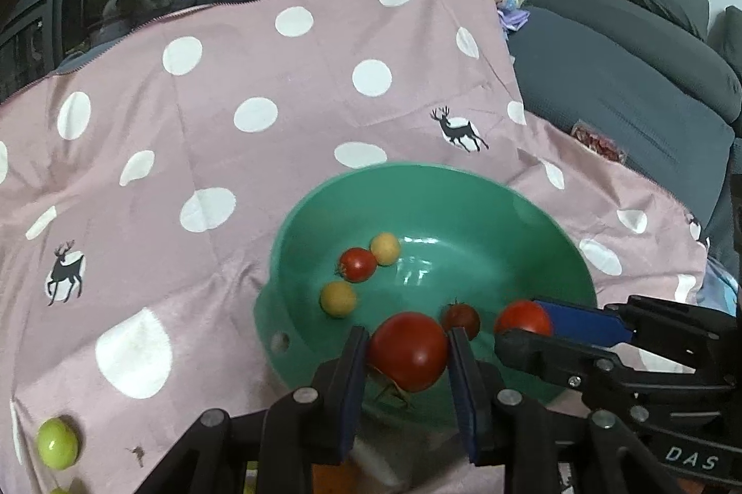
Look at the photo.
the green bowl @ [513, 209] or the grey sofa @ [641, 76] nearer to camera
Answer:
green bowl
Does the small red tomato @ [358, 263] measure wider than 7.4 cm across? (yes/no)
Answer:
no
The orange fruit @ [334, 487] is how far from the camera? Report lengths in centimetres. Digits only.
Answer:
12
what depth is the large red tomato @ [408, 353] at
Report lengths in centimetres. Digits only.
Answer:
10
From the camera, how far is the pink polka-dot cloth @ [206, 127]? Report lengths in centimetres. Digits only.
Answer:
36
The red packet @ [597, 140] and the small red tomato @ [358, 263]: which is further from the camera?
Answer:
red packet
